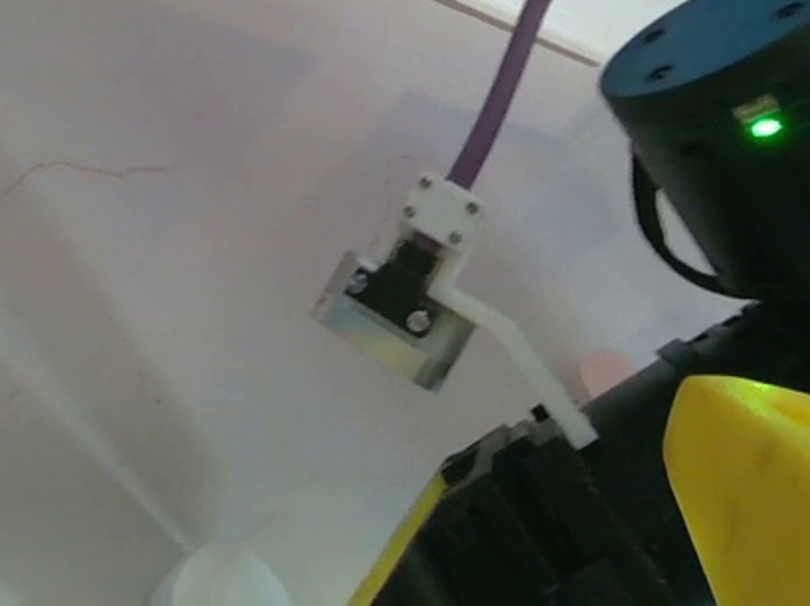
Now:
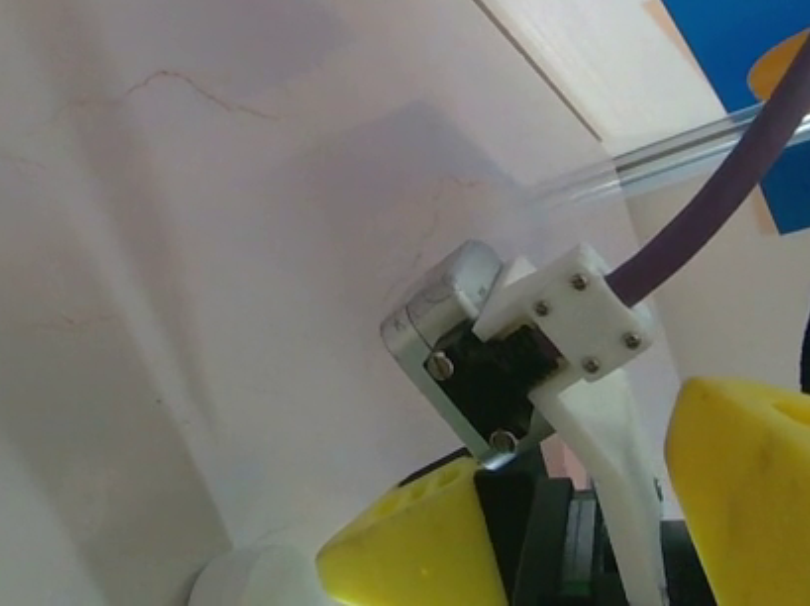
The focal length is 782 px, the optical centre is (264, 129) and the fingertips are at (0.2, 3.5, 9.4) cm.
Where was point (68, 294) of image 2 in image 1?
out of view
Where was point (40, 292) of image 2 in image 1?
out of view
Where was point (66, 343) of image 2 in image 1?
out of view
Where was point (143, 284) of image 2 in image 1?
[52, 354]
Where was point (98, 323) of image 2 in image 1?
[8, 402]
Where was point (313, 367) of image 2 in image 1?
[266, 374]
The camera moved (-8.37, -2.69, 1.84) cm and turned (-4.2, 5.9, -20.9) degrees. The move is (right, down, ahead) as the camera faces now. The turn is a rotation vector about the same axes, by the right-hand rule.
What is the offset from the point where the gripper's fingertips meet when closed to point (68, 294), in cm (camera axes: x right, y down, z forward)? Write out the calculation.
Same point in image 1: out of view, so can't triangulate
Estimated depth ≈ 22.5 cm
Right of the camera = (x − centre x) × depth ÷ focal length = (68 − 264) × 22.5 ÷ 782 = -5.6 cm
Down from the camera = (y − centre y) × depth ÷ focal length = (294 − 129) × 22.5 ÷ 782 = 4.7 cm
From the fingertips = (right, down, depth) − fingertips = (-5.6, 4.7, 22.5) − (0.2, 3.5, 9.4) = (-5.8, 1.2, 13.1) cm
Would closing now pinch that exact spot? no
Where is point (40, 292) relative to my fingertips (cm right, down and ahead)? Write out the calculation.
Same point in image 1: out of view, so can't triangulate
Estimated depth ≈ 21.7 cm
Right of the camera = (x − centre x) × depth ÷ focal length = (40 − 264) × 21.7 ÷ 782 = -6.2 cm
Down from the camera = (y − centre y) × depth ÷ focal length = (292 − 129) × 21.7 ÷ 782 = 4.5 cm
From the fingertips = (right, down, depth) − fingertips = (-6.2, 4.5, 21.7) − (0.2, 3.5, 9.4) = (-6.4, 1.0, 12.3) cm
Would closing now pinch that exact spot? no
